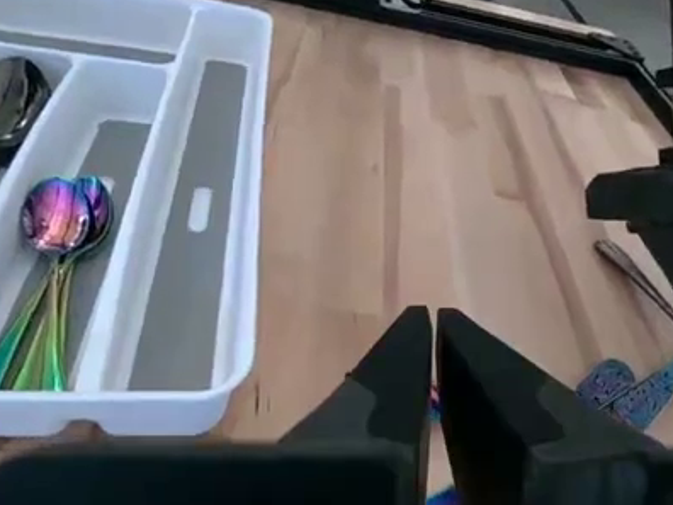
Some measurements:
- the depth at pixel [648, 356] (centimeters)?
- 31.4 centimetres
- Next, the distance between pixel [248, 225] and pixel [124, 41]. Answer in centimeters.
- 30.1 centimetres
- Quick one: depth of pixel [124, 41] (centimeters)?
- 48.2 centimetres
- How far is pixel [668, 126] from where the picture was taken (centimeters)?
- 55.7 centimetres
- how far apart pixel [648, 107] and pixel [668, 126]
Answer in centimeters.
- 4.8 centimetres
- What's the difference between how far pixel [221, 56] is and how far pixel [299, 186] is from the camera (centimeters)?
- 10.4 centimetres
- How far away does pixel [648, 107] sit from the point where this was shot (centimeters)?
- 59.4 centimetres
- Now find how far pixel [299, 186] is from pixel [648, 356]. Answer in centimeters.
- 24.7 centimetres
